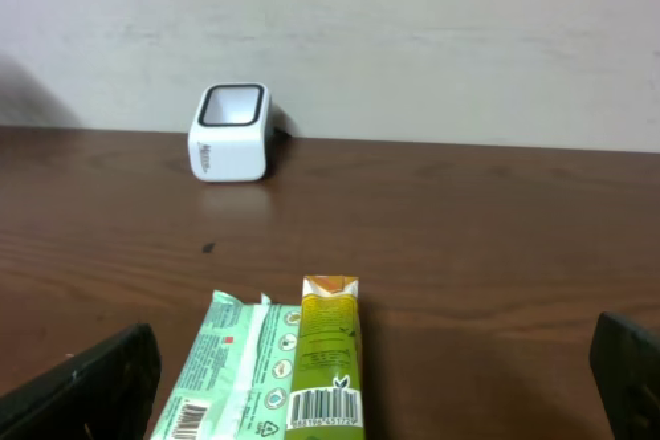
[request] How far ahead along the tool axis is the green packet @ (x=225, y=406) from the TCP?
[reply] About 3.9 in
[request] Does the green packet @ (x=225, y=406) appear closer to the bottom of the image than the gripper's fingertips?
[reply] Yes
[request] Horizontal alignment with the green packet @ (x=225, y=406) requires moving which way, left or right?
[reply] Left
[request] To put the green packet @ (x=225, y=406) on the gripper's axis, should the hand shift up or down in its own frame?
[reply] Down
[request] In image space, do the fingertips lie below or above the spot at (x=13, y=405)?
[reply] Above
